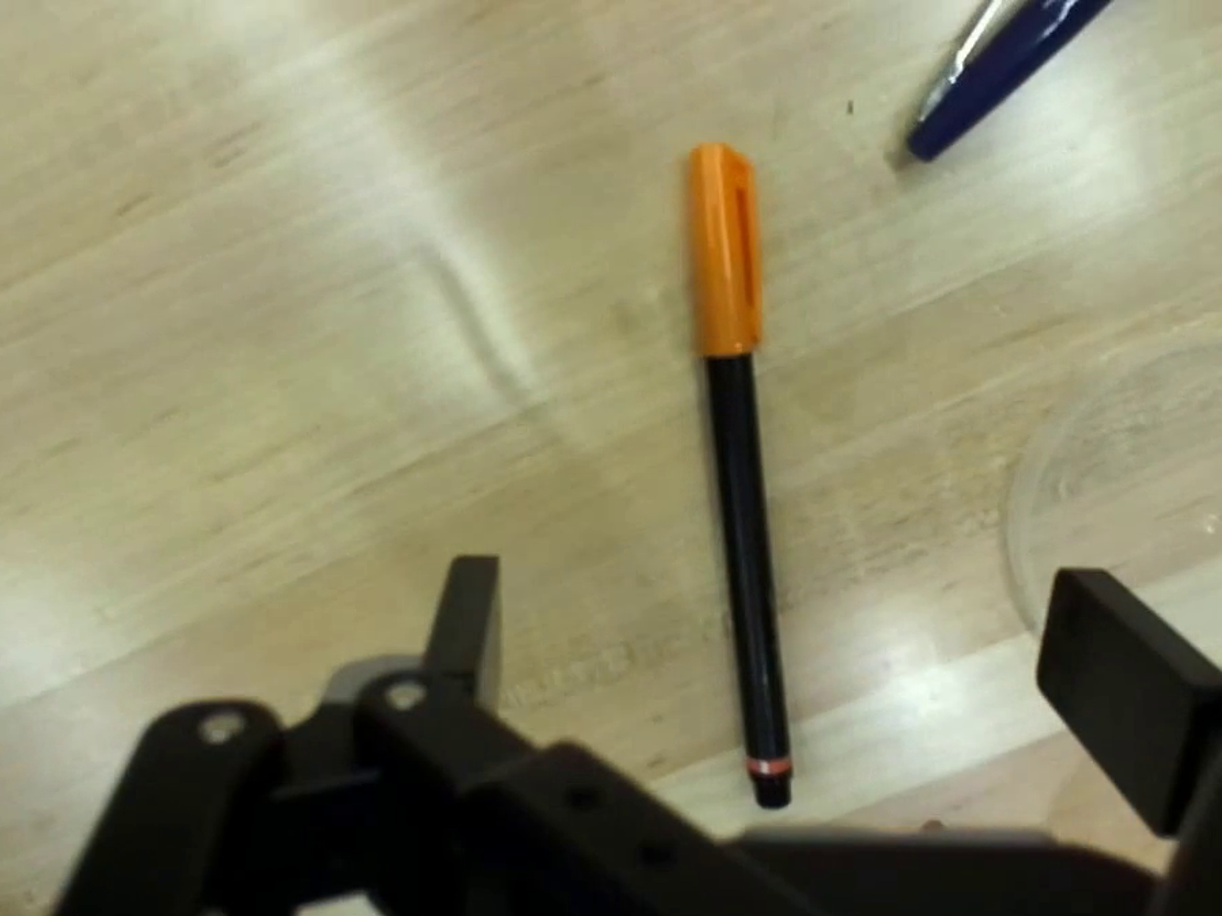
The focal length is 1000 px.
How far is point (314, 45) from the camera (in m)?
0.20
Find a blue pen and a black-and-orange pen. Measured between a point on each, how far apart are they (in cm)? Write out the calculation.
Blue pen: pixel (982, 97), depth ≈ 18.9 cm
Black-and-orange pen: pixel (722, 178), depth ≈ 19.6 cm
Difference across the image ≈ 5.0 cm
Depth difference = 19.6 − 18.9 = 0.7 cm
Total distance = √(difference across the image² + depth difference²) = √(5.0² + 0.7²) = 5.0 cm
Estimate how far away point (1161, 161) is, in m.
0.20
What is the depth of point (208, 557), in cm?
22.3
